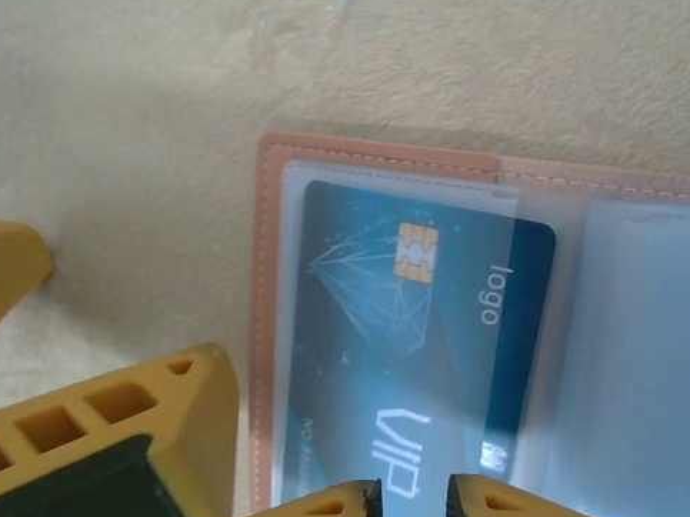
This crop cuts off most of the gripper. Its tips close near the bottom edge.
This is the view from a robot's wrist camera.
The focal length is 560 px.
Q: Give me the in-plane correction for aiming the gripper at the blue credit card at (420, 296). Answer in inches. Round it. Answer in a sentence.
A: Relative to where the gripper currently aims, the blue credit card lies 0in to the right and 1in up.
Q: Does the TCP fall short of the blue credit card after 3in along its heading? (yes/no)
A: no
